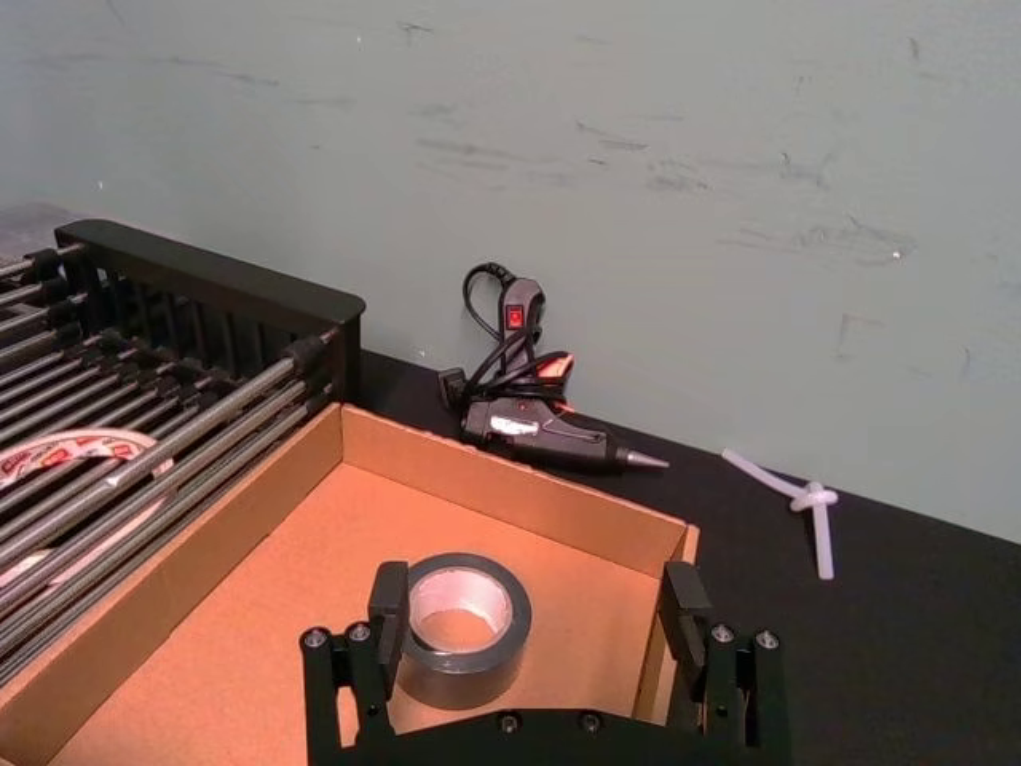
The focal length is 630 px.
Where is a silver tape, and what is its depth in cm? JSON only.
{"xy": [444, 677], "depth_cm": 23.3}
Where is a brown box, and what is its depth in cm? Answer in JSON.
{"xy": [179, 671], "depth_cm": 24.8}
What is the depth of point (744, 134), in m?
0.311
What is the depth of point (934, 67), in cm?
27.2
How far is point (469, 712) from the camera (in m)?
0.249
